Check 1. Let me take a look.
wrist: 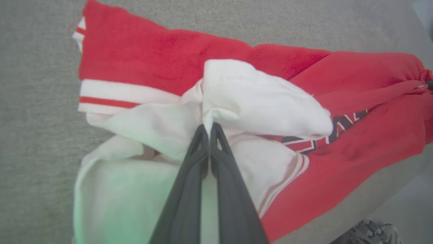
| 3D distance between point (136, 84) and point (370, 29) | 32.2 cm. |
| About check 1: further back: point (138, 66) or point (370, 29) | Point (370, 29). |
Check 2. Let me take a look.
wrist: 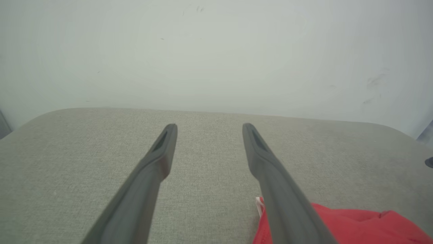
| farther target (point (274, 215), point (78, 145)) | Point (78, 145). |
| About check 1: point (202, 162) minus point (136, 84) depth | -4.3 cm. |
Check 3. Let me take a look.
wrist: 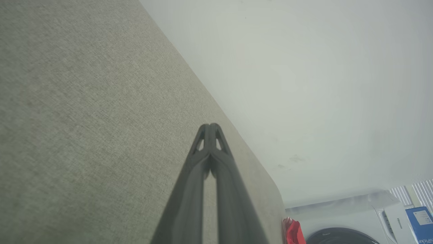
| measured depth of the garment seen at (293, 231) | 48.5 cm. |
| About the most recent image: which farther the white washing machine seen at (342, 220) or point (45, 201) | The white washing machine seen at (342, 220). |
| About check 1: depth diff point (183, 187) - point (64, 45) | -5.2 cm. |
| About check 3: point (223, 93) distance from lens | 65.9 cm. |
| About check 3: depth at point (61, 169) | 12.5 cm. |
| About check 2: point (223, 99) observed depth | 62.8 cm. |
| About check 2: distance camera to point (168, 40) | 51.4 cm. |
